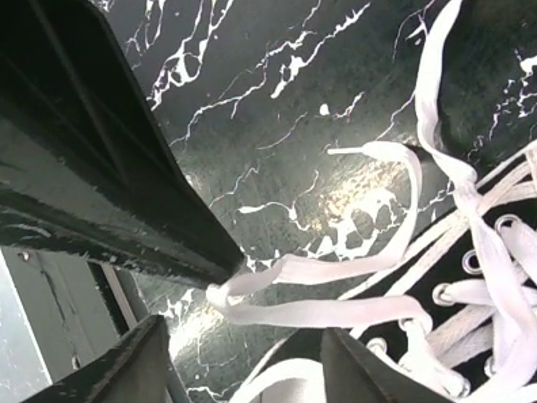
Question: By how much, and which way, is the sneaker seen at (525,308) off to the side of the gripper? (in cm)
Answer: right by 9.2

Question: Along the approach axis only, how far from the fingertips to the sneaker seen at (525,308)? (in cm)
Answer: 1.8

